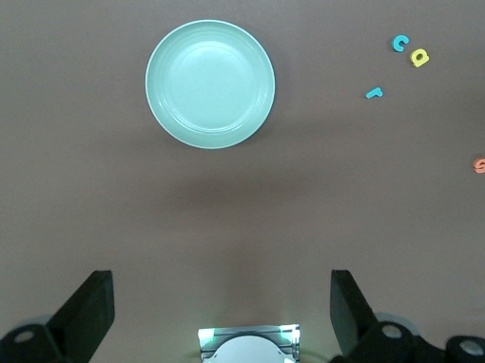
side shift to align with the green plate at (210, 78) ... 47 millimeters left.
the green plate at (210, 78) depth value ... 583 millimeters.
Cam-frame TCP up/down to face the green plate at (210, 78) ... Up.
